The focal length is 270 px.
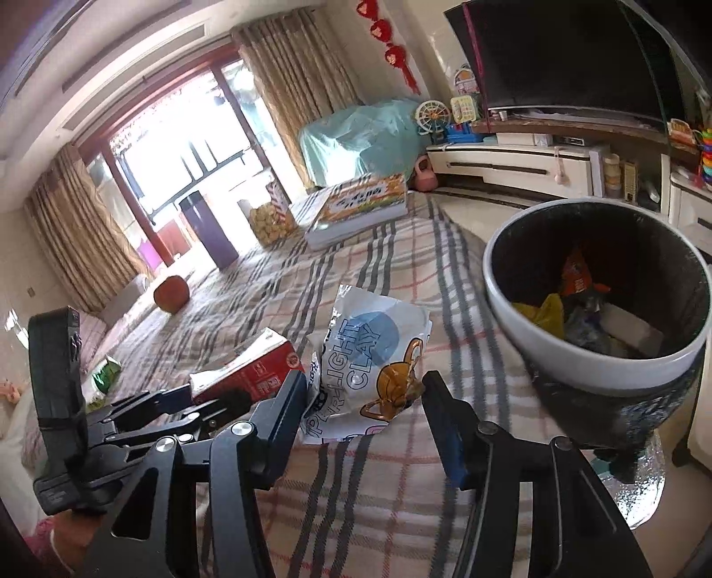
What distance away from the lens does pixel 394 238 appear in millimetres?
306

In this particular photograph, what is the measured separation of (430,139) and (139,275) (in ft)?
8.648

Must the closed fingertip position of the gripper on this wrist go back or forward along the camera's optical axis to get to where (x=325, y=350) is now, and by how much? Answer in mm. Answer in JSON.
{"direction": "back", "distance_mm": 20}

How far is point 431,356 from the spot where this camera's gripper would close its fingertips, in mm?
64

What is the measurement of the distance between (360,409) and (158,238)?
9.454 feet

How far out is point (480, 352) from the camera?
0.155 m

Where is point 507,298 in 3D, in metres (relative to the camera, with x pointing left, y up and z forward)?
(-0.122, 0.006, 0.206)

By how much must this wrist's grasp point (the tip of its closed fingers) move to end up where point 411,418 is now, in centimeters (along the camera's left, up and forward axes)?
(-2.8, -2.8, 1.8)

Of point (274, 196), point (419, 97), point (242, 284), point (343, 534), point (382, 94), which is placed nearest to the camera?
point (343, 534)

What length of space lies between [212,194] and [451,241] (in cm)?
405.2

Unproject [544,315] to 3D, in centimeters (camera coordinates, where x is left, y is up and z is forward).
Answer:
(-14.7, -0.8, 18.5)

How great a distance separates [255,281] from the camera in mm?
415

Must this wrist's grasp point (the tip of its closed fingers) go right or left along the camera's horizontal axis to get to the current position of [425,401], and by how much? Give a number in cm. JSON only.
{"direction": "right", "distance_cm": 2.5}

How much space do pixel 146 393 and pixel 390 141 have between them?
1913mm

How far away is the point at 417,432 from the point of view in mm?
138

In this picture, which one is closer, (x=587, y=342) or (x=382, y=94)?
(x=587, y=342)

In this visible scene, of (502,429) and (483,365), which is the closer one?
(502,429)

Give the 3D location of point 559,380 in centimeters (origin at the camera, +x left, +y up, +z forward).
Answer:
(-10.8, -4.1, 11.8)

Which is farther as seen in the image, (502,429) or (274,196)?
(274,196)

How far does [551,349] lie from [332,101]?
2908 mm

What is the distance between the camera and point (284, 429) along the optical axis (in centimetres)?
8.4

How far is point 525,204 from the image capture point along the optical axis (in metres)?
1.194

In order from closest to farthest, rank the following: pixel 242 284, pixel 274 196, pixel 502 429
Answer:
pixel 502 429, pixel 242 284, pixel 274 196

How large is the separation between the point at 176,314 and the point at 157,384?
24.2cm

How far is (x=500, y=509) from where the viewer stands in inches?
1.72

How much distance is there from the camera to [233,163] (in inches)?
128.15

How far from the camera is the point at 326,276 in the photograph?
0.309m
